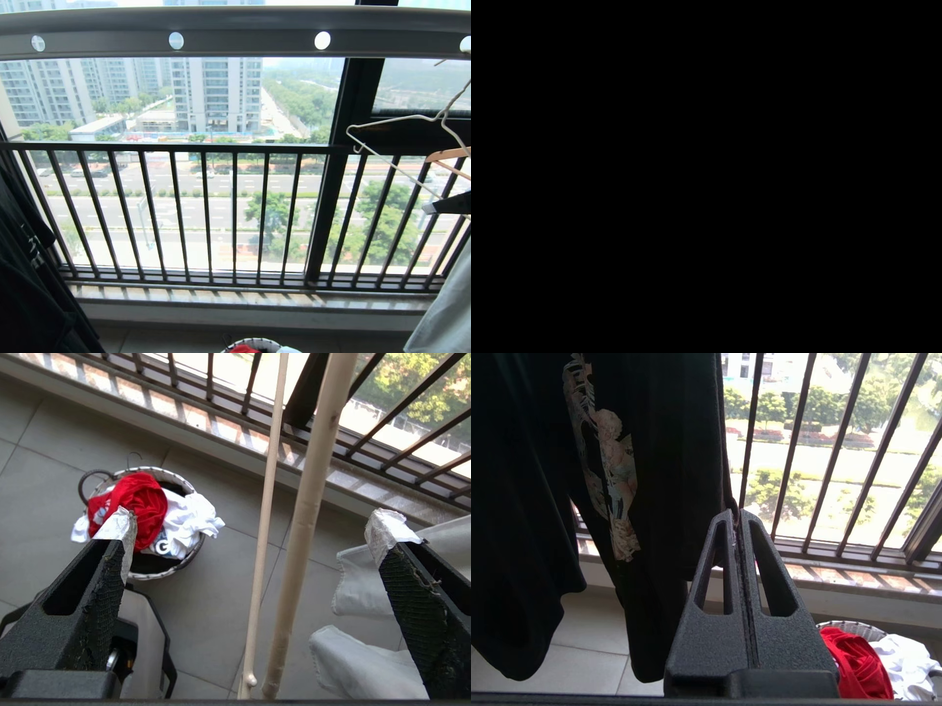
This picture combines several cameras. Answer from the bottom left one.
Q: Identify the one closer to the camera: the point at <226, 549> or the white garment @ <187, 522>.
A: The white garment @ <187, 522> is in front.
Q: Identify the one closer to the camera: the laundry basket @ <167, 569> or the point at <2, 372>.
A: The laundry basket @ <167, 569> is in front.
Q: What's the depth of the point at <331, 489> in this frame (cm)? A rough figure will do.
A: The point at <331, 489> sits about 110 centimetres away.
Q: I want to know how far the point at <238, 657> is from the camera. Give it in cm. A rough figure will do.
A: I'd say 125 centimetres.
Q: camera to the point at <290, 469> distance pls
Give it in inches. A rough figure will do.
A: 44 inches, roughly.
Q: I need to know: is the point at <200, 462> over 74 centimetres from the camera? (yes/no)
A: yes
